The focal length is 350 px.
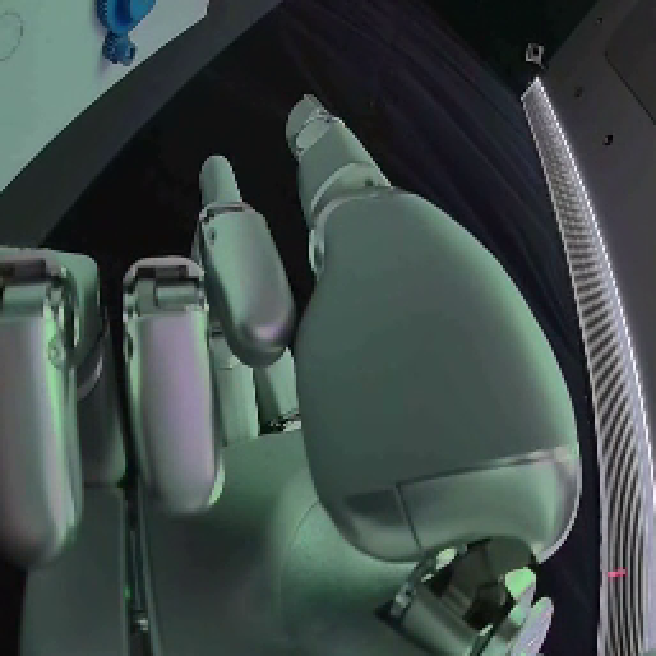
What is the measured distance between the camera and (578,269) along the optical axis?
1403 millimetres

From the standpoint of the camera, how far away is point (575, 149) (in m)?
1.620

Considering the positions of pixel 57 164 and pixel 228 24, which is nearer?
pixel 57 164

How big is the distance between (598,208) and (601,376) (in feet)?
2.348

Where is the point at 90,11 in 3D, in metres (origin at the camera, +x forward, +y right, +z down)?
(0.146, -0.157, -0.156)

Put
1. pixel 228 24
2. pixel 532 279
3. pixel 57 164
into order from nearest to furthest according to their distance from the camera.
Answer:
pixel 57 164
pixel 228 24
pixel 532 279

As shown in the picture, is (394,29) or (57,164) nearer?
(57,164)

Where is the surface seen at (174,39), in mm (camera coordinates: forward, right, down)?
(284, -165, -238)

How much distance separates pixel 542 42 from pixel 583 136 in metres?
1.043

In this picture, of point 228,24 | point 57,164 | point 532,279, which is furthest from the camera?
point 532,279

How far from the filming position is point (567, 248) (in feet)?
4.893

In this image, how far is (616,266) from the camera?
1.222 metres

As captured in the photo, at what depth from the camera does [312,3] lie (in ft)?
3.630

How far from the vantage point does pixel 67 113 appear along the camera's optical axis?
18.5cm

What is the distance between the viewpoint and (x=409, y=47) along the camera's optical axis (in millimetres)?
1431

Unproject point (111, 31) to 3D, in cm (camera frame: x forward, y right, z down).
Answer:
(17.6, -16.0, -16.3)

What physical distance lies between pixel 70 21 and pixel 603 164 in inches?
84.55

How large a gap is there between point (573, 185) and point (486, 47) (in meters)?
1.254

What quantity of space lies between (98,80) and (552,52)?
10.447ft

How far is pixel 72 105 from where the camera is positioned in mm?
186

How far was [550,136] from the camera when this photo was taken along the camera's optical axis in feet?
6.022

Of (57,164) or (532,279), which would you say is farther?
(532,279)

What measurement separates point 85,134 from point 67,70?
8.3cm
